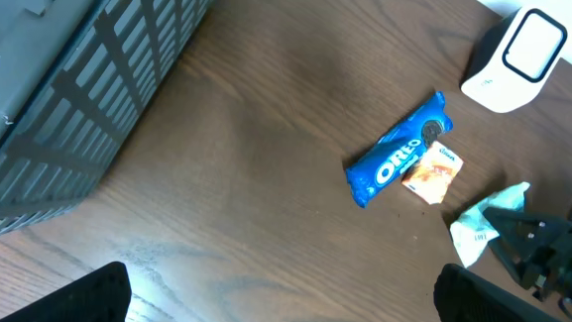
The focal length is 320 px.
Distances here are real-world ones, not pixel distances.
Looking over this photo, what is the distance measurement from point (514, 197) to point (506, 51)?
7.95 inches

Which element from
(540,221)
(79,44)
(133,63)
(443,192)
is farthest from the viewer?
(443,192)

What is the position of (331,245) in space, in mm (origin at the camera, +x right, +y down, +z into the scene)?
(58, 108, 411)

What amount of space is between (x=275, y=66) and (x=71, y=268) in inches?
13.13

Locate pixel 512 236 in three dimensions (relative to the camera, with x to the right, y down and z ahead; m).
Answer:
(0.270, 0.090, 0.384)

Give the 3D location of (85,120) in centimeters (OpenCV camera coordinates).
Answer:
(-13.4, -2.7, 21.2)

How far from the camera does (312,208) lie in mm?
411

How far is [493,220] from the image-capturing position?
1.352 ft

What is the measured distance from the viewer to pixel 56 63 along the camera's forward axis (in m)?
0.143

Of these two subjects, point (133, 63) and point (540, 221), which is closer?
point (133, 63)

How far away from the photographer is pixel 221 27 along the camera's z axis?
0.416 m

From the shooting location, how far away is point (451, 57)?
502 millimetres

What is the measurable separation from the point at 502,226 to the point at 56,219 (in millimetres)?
520

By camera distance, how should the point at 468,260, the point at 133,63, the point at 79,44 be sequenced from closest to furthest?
the point at 79,44 < the point at 133,63 < the point at 468,260

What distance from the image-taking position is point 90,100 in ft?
0.662

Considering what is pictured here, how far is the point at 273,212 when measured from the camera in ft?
1.305

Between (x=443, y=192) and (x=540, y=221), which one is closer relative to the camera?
(x=540, y=221)

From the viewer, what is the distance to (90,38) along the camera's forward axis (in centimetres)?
16.1

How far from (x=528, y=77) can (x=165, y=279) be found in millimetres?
533

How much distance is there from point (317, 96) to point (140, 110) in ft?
0.727

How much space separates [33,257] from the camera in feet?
1.074

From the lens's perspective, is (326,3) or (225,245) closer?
(225,245)

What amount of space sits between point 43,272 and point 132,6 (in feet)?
0.987
